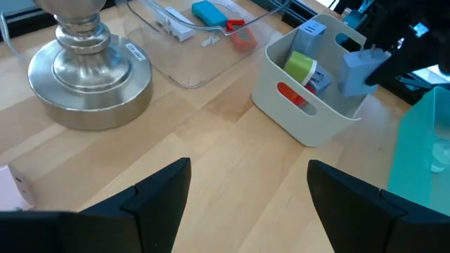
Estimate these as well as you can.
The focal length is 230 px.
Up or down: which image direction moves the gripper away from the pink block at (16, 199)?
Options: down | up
up
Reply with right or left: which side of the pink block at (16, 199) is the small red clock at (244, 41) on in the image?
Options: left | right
right
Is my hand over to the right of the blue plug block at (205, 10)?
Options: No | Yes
Yes
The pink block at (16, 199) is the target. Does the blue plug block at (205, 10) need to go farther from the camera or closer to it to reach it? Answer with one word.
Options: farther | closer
closer
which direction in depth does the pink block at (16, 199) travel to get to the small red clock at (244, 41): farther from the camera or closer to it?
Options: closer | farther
farther
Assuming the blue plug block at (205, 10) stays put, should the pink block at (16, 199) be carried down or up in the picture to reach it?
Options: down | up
up
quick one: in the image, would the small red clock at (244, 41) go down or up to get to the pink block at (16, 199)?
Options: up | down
down
